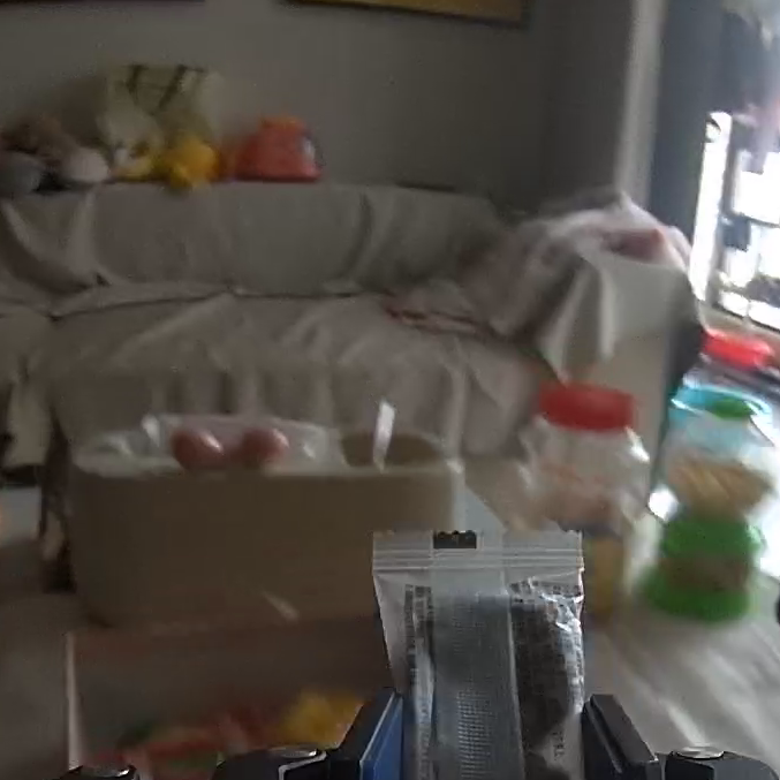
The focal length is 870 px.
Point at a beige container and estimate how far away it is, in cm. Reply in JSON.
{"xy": [225, 544], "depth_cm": 47.8}
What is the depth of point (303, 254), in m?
2.045
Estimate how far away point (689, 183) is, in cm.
218.7
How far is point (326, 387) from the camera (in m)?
1.561
